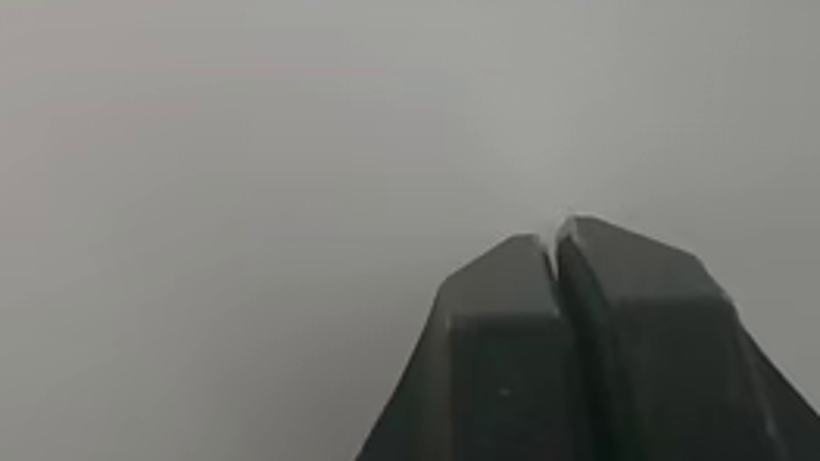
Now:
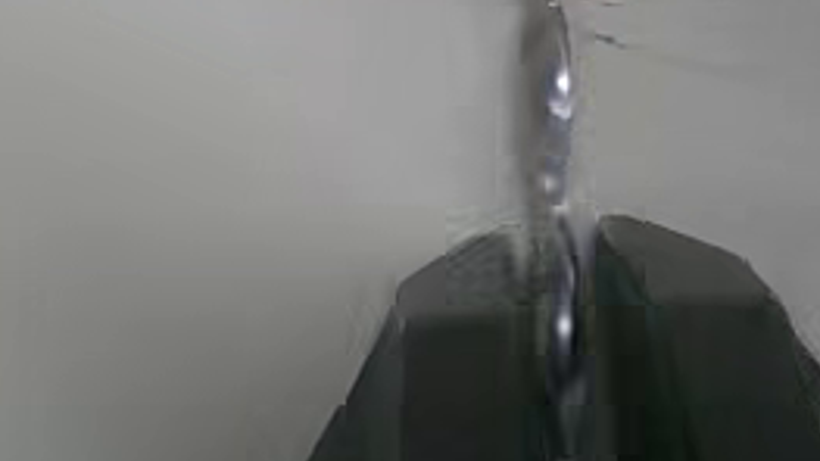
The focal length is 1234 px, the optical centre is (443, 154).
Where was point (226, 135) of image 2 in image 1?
out of view
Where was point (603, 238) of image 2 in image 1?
on the gripper
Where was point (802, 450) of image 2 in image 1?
on the gripper
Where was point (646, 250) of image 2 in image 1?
on the gripper
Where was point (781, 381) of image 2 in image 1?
on the gripper
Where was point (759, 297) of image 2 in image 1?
on the gripper
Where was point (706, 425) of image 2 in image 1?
on the gripper
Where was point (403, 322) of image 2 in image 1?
on the gripper
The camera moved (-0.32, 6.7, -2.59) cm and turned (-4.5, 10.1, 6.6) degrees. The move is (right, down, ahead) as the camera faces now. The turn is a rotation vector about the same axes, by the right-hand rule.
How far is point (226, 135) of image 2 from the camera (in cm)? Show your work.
Same point in image 1: out of view, so can't triangulate
Depth ≈ 11.0 cm
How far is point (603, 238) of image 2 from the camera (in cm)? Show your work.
Same point in image 1: it moves with the camera, so can't triangulate
Depth ≈ 9.4 cm
